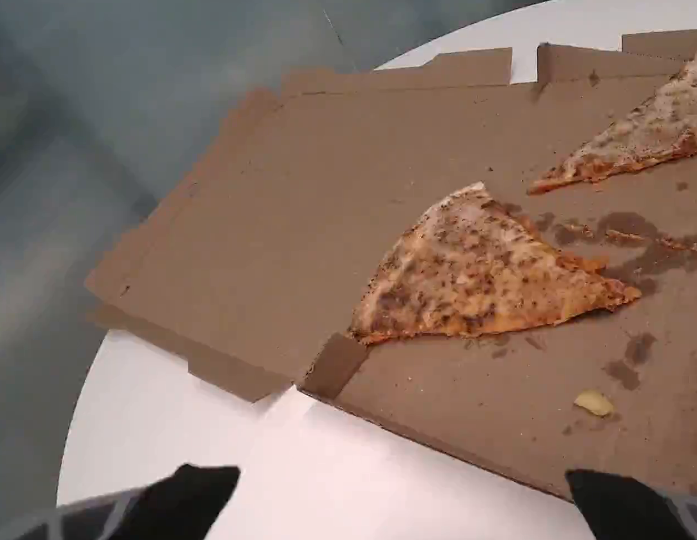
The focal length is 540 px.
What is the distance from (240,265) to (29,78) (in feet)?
1.33

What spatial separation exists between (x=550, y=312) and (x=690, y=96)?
0.24 metres

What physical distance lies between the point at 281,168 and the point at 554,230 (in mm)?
408

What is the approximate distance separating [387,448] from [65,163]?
0.65 meters

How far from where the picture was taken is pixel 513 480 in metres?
0.29

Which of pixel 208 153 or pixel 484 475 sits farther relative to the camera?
pixel 208 153

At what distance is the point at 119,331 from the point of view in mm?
653

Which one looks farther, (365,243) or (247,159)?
(247,159)

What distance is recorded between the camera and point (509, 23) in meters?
0.72

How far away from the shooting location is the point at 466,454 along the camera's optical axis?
1.012ft

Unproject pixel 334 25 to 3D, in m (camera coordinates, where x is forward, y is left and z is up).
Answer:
(1.009, 0.028, 0.449)

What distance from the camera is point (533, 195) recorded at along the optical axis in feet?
1.47

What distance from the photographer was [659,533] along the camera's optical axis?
2.82 inches

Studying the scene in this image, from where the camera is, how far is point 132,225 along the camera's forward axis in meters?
0.84

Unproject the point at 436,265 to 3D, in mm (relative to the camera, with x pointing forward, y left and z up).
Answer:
(421, -68, 6)

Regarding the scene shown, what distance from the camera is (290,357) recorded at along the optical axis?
45.9cm

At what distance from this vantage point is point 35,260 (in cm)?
75.1

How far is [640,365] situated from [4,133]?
2.552 feet

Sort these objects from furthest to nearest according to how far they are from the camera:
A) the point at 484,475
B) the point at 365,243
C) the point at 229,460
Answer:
1. the point at 365,243
2. the point at 229,460
3. the point at 484,475

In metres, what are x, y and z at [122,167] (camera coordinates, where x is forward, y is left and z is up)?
(0.815, 0.334, 0.154)

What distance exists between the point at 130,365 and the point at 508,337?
0.42 metres

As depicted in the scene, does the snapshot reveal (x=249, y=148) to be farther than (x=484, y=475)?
Yes

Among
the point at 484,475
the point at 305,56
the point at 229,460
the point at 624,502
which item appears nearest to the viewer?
the point at 624,502
